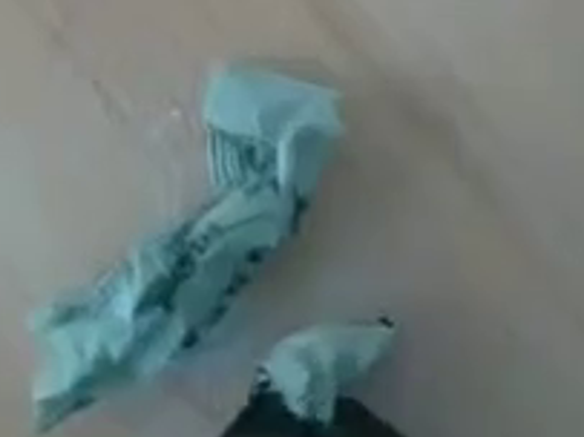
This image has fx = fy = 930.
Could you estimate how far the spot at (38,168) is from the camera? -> 11.6 cm
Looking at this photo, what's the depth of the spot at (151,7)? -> 12.1 cm
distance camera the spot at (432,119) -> 11.9 cm
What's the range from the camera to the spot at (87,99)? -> 11.8 cm
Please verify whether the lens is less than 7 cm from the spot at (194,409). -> nope
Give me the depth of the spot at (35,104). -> 11.8 cm
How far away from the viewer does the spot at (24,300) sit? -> 11.3 cm
